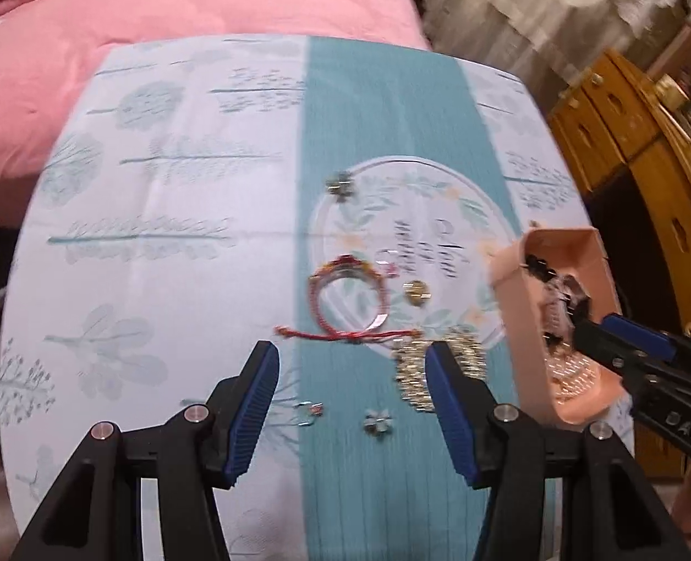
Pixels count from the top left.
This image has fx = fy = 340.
point-to-point distance the point at 125,52–the point at 185,3 (inches) ... 18
far object the point at 185,3 vs the point at 256,53 ... point at 185,3
closest between the point at 539,517 and the point at 513,297 ... point at 539,517
the point at 206,55 camera depth (inches) ... 13
the point at 639,242 z-depth (inches) ... 32
measured depth of the point at 125,52 (inches) ... 12
